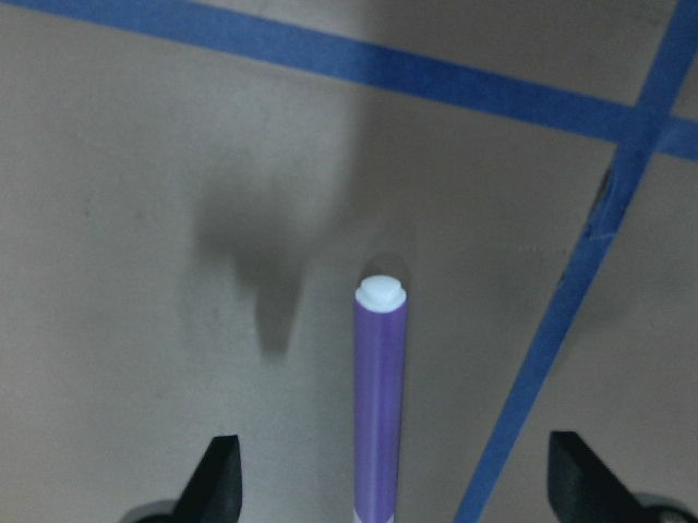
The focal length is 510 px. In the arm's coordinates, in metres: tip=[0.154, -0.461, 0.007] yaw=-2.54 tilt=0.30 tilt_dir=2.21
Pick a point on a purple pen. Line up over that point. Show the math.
Purple pen: at (380, 403)
Spot straight below the gripper: (388, 418)
Offset right in the image ~ -0.003 m
Offset up in the image ~ 0.007 m
Image right, in the arm's axes = (cos(yaw), sin(yaw)) = (cos(-2.54), sin(-2.54)) = (-0.824, -0.566)
Image up, in the arm's axes = (-sin(yaw), cos(yaw)) = (0.566, -0.824)
Move = offset right * image right + offset up * image up = -0.003 * (-0.824, -0.566) + 0.007 * (0.566, -0.824) = (0.006, -0.004) m
New position = tip + move = (0.154, -0.461) + (0.006, -0.004) = (0.160, -0.465) m
Distance to move = sqrt(0.006**2 + (-0.004)**2) = 0.007 m
Lined up to begin with (within 0.02 m)? 0.007 < 0.02, so yes
